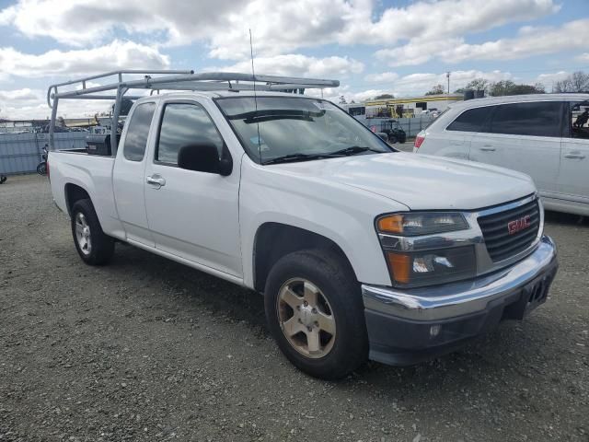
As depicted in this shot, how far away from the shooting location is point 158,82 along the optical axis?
14.4 feet

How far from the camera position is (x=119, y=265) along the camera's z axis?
17.9ft

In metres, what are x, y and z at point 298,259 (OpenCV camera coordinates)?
(0.02, 0.23, 2.83)

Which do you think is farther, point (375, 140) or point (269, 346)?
point (375, 140)

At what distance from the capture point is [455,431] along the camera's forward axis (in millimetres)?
2459

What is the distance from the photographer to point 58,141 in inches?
810

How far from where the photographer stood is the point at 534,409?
2604 mm

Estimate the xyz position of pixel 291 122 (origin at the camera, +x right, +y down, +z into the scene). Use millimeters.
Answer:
(-25, -760, 3670)

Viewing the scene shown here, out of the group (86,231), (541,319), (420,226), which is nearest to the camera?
(420,226)

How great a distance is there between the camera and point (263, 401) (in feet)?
9.09

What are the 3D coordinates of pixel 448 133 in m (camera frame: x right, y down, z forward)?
(2.35, -1.34, 7.22)

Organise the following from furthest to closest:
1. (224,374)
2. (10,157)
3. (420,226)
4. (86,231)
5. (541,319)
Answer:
(10,157) > (86,231) > (541,319) > (224,374) > (420,226)

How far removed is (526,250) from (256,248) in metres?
1.72

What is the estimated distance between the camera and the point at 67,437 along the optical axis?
2.51 meters

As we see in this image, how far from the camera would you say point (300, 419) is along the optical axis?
8.54 ft

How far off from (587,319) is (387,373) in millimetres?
1811

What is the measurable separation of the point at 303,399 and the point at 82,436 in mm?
1211

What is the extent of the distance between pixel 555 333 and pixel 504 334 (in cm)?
37

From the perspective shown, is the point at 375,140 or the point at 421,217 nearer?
the point at 421,217

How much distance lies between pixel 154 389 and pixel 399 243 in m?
1.76

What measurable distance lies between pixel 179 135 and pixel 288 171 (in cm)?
134

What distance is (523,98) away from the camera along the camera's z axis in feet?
21.8

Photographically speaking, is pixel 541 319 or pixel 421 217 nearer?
pixel 421 217
